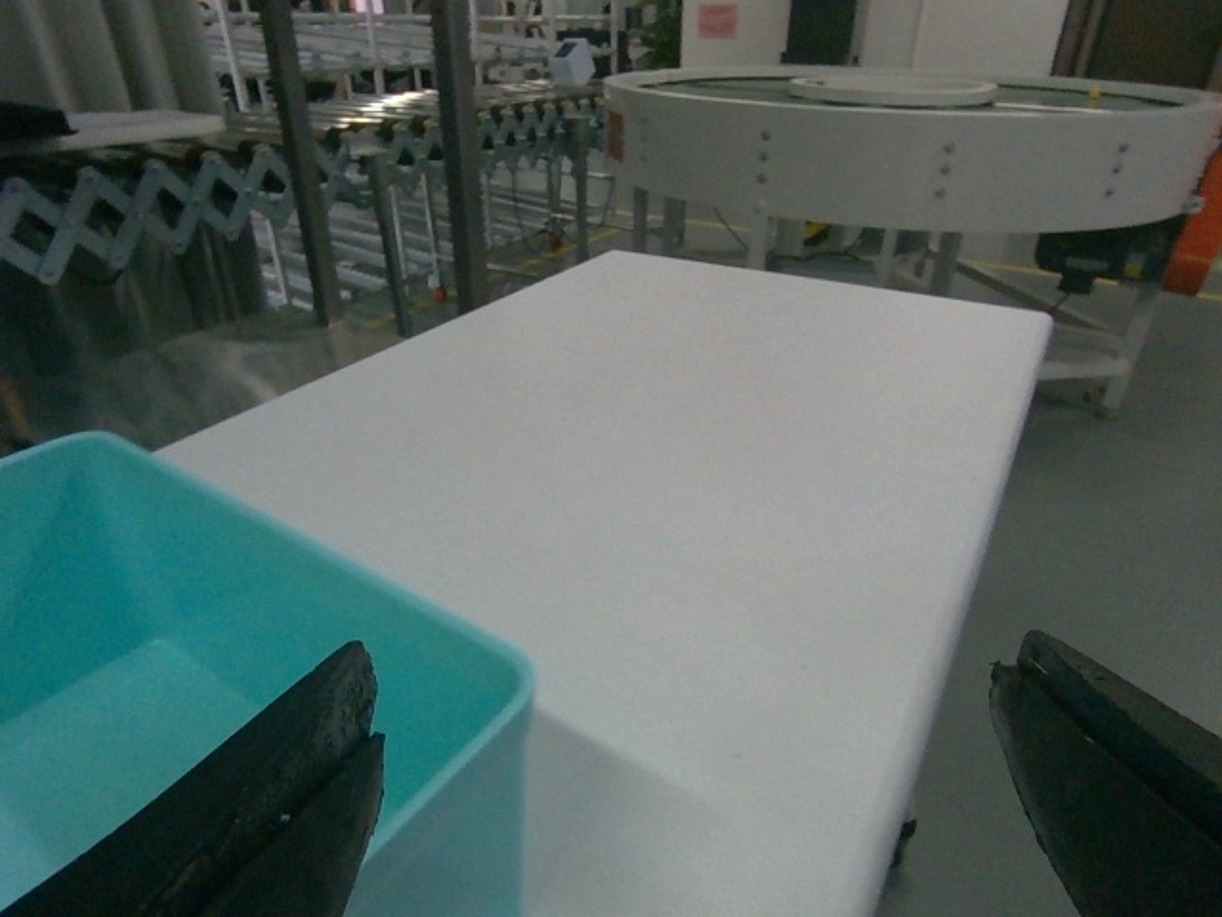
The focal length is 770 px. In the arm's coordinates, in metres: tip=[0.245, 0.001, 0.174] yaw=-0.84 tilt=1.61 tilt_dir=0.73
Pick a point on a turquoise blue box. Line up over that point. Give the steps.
Turquoise blue box: at (327, 558)
Where the gripper would land: below the picture
Error right in the picture ≈ -0.098 m
Error up in the picture ≈ 0.114 m
Picture right, in the arm's axes = (cos(yaw), sin(yaw)) = (cos(-0.84), sin(-0.84)) = (0.667, -0.745)
Picture up, in the arm's axes = (-sin(yaw), cos(yaw)) = (0.745, 0.667)
Move = error right × picture right + error up × picture up = -0.098 × (0.667, -0.745) + 0.114 × (0.745, 0.667) = (0.020, 0.149) m
Target = tip + move = (0.245, 0.001) + (0.020, 0.149) = (0.265, 0.150) m
Length of the move = √(0.020² + 0.149²) = 0.150 m
Lined up before the move (within 0.02 m)? 0.150 ≥ 0.02, so no
